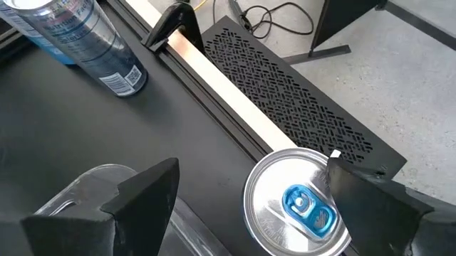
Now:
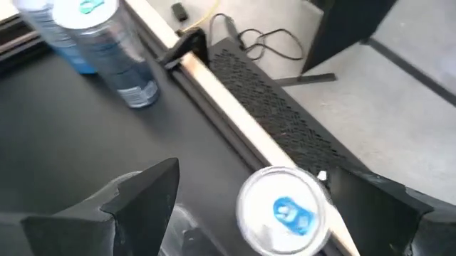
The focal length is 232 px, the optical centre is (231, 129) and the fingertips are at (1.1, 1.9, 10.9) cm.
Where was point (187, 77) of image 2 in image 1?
[176, 59]
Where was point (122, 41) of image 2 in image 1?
[86, 21]
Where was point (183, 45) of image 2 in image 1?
[166, 24]
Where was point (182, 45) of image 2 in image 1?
[165, 24]
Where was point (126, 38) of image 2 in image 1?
[90, 17]
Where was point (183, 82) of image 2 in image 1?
[172, 65]
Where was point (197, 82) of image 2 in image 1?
[187, 64]
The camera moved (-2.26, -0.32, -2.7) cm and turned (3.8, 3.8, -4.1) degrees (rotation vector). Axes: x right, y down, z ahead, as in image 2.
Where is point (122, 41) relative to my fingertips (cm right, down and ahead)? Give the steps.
Same point in image 1: (86, 21)
Lens distortion: small
With the camera's turn undone = (86, 21) rotated by (-3.8, -3.8, 4.1) degrees = (76, 24)
Parallax in x = 76 - 122 = -46 px
Pixels from centre = 76 - 231 = -155 px
Depth = (focal length × move right - pixels from centre × move ahead) / parallax = (232 × (-2.26) - (-155) × (-2.7)) / (-46) = (-524.32 - 418.5) / (-46) = -942.82 / (-46) = 20.5 cm
Right of the camera ≈ -9.8 cm
Down from the camera ≈ -7.8 cm
From the fingertips = (right, down, depth) - fingertips = (-9.8, -7.8, 20.5) - (1.1, 1.9, 10.9) = (-10.9, -9.7, 9.6) cm
Would the fingertips close on that exact spot? no
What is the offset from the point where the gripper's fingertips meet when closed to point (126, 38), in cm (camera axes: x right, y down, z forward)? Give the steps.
Same point in image 1: (90, 17)
Lens distortion: small
With the camera's turn undone = (90, 17) rotated by (-3.8, -3.8, 4.1) degrees = (81, 21)
Parallax in x = 81 - 126 = -45 px
Pixels from centre = 81 - 231 = -150 px
Depth = (focal length × move right - pixels from centre × move ahead) / parallax = (232 × (-2.26) - (-150) × (-2.7)) / (-45) = (-524.32 - 405) / (-45) = -929.32 / (-45) = 20.7 cm
Right of the camera = (x - centre x) × depth / focal length = (126 - 231) × 20.7 / 232 = -9.4 cm
Down from the camera = (y - centre y) × depth / focal length = (38 - 129) × 20.7 / 232 = -8.1 cm
From the fingertips = (right, down, depth) - fingertips = (-9.4, -8.1, 20.7) - (1.1, 1.9, 10.9) = (-10.5, -10.0, 9.8) cm
Would the fingertips close on that exact spot? no
